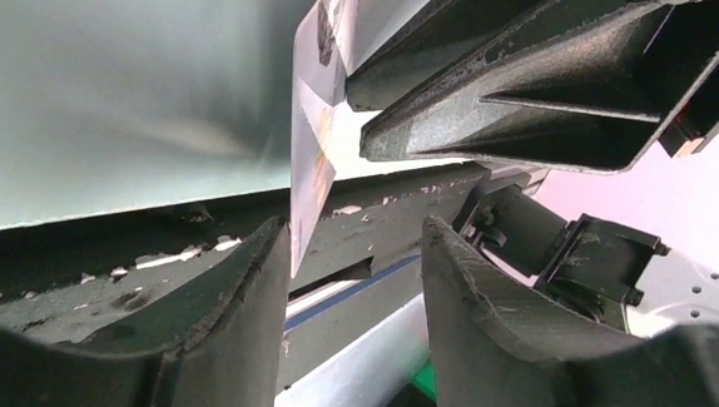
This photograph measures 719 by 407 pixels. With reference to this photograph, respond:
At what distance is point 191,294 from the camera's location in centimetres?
9.4

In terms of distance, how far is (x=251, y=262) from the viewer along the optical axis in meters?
0.110

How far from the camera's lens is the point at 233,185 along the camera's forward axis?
152mm

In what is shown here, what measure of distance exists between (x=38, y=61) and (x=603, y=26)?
11.4 centimetres

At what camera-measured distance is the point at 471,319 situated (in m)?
0.083

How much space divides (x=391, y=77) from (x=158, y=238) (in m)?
0.081

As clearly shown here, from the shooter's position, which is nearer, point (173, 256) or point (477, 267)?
point (477, 267)

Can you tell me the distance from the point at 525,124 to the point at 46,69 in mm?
123

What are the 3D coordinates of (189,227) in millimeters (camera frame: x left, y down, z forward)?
(47, 6, 148)

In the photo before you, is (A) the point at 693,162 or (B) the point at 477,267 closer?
(B) the point at 477,267

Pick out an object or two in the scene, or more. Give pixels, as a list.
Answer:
- card (315, 115)

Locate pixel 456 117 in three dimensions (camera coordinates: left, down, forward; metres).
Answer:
(-0.026, -0.024, 0.145)

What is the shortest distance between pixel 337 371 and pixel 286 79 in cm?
28.3

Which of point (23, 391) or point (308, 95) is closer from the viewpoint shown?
point (23, 391)

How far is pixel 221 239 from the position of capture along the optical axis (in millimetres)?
161

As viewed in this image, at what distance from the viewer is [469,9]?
148 millimetres

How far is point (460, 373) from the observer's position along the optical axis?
0.283 feet

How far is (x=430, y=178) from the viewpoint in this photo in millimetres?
312
